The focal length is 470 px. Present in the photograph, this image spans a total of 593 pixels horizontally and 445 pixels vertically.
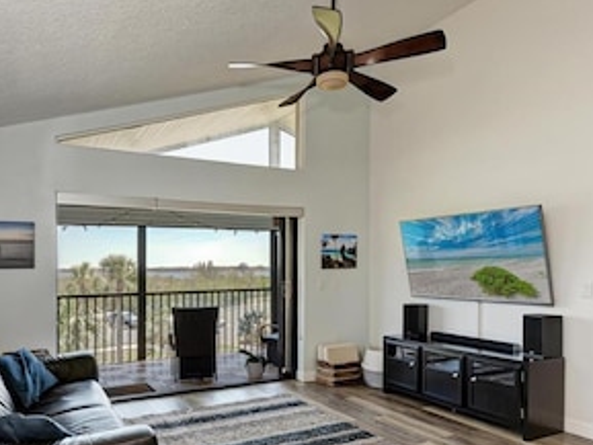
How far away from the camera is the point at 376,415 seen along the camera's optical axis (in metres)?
4.06

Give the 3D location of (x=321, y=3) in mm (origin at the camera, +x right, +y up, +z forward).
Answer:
(126, 1418, 3325)

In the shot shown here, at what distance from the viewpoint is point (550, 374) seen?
12.4ft

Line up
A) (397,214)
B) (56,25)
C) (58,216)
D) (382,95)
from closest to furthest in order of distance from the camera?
(56,25) < (382,95) < (58,216) < (397,214)

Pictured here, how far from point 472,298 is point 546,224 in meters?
0.89

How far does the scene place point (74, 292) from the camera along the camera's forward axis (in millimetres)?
5219

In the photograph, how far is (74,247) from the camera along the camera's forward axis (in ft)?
16.6

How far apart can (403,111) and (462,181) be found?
3.79ft

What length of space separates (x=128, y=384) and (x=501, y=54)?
4.77 meters

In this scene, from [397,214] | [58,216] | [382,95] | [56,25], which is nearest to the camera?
[56,25]

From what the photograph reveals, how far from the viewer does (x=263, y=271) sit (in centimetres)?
648

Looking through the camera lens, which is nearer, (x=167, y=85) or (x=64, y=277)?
(x=167, y=85)

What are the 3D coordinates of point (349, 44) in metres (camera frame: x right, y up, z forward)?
(0.44, 1.60, 4.64)

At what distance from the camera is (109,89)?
370 cm

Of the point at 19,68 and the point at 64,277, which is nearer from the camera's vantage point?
the point at 19,68

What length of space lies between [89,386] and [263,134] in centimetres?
329

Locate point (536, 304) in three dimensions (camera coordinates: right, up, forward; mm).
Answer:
(1937, -715, 4093)

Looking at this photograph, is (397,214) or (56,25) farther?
(397,214)

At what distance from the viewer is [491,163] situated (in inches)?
178

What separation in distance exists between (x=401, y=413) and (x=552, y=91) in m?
2.93

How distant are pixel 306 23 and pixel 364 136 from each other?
244cm

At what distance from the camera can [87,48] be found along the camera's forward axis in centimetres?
279

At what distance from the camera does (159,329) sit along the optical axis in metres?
5.76
